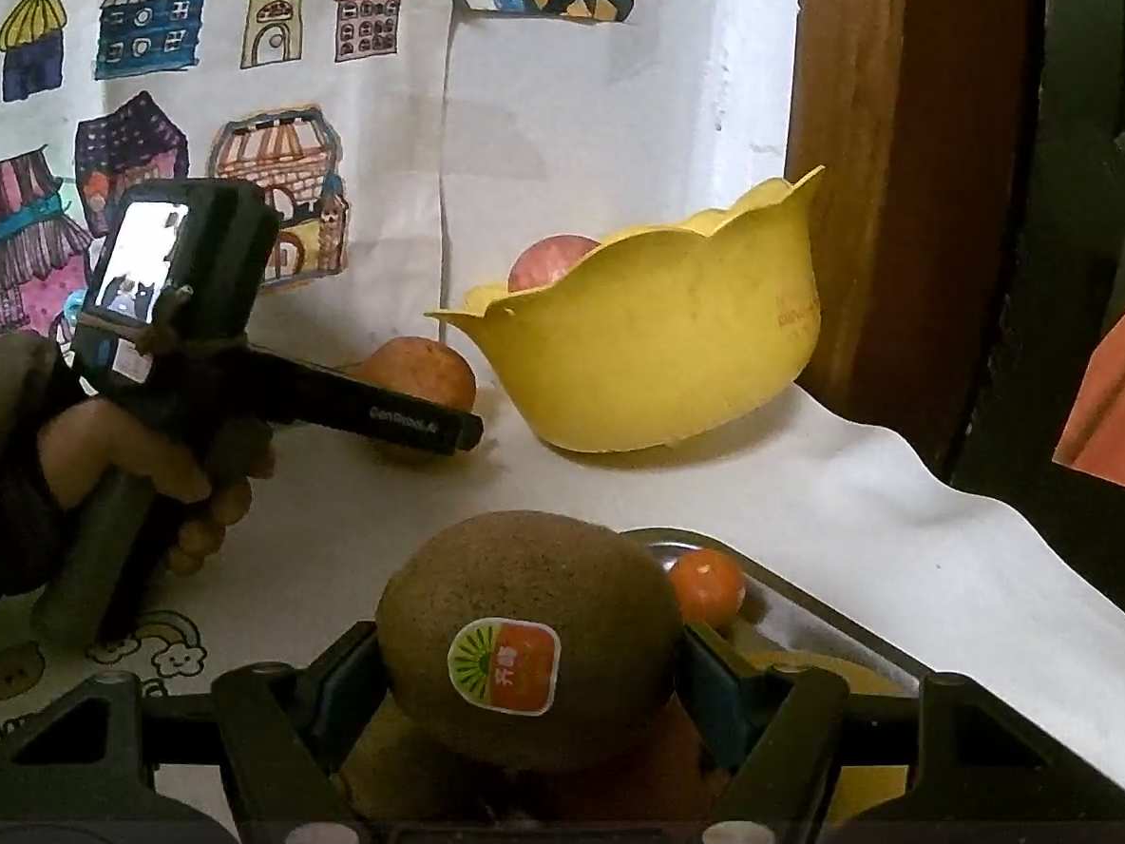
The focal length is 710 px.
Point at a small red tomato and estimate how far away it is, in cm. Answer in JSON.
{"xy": [705, 580], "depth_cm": 27.2}
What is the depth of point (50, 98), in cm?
25.0
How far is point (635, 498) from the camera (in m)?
0.360
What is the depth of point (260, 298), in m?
0.365
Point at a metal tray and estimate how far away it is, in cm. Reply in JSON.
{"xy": [779, 614], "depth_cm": 27.5}
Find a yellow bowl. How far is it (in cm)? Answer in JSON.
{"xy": [674, 331], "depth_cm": 28.9}
